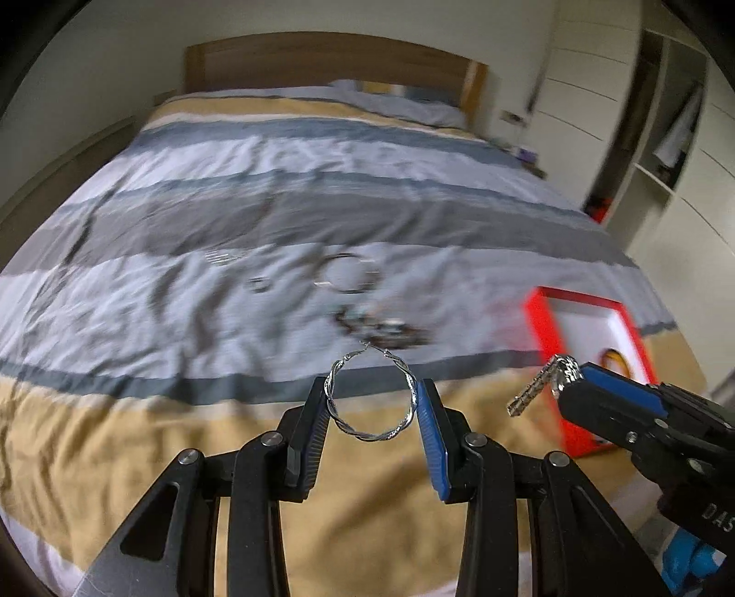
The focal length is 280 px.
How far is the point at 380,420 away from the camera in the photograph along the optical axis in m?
0.21

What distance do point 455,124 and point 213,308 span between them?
5.039ft

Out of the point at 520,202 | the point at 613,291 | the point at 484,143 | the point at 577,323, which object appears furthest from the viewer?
the point at 484,143

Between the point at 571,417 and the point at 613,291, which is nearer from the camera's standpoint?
the point at 571,417

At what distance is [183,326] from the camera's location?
22.8cm

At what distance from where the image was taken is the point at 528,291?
0.35 meters

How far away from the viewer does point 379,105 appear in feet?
3.80

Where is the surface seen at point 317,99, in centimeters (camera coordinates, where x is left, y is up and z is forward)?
(26.7, 100.8, 103.9)

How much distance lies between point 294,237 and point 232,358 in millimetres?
186

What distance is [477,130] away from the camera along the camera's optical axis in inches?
62.52

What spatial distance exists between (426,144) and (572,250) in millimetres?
626

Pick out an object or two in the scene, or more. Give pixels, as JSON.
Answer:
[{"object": "white wardrobe", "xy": [666, 138]}, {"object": "twisted silver hoop earring", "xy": [369, 398]}, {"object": "watch band", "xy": [532, 391]}, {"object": "wooden headboard", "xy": [321, 60]}]

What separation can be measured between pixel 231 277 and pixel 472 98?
6.200 feet

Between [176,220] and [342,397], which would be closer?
[342,397]

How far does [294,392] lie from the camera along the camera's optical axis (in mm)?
214

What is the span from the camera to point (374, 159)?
2.062ft

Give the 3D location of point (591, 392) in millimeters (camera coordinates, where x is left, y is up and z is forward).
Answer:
(-88, -32, 86)

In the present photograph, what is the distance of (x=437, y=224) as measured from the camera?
0.43 m
